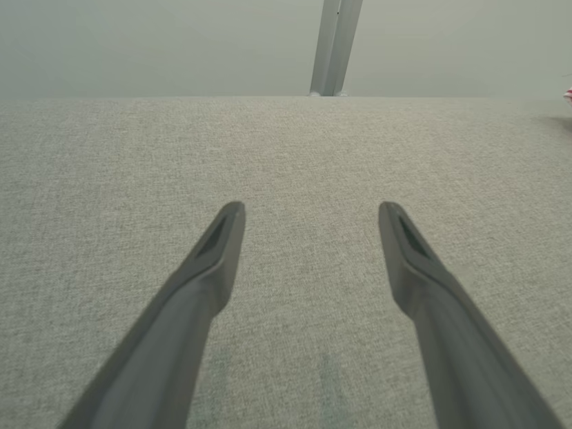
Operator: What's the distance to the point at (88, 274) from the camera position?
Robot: around 17.0 centimeters
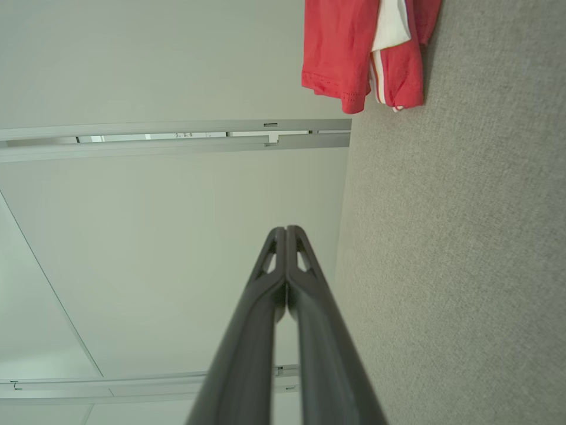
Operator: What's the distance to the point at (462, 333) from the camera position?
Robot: around 20.8 centimeters
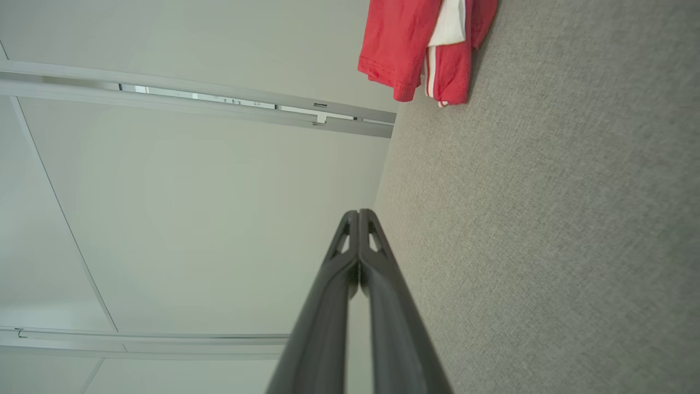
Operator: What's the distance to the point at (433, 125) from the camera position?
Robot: around 29.6 centimeters
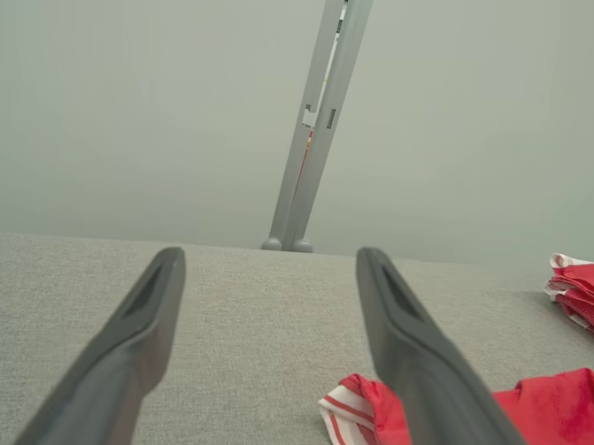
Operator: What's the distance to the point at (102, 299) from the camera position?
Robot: around 34.7 centimeters
